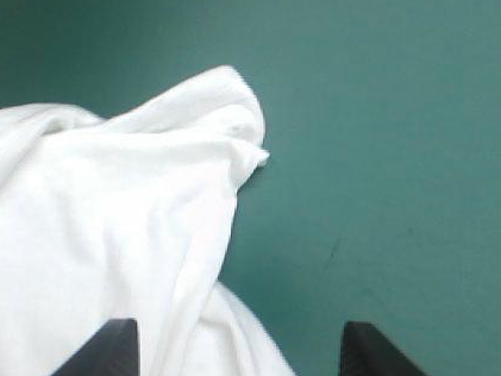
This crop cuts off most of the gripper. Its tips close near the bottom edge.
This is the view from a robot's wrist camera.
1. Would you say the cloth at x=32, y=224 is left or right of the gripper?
Left.
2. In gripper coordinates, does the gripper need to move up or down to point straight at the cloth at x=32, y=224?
Down.
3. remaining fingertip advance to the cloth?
0.155 meters.
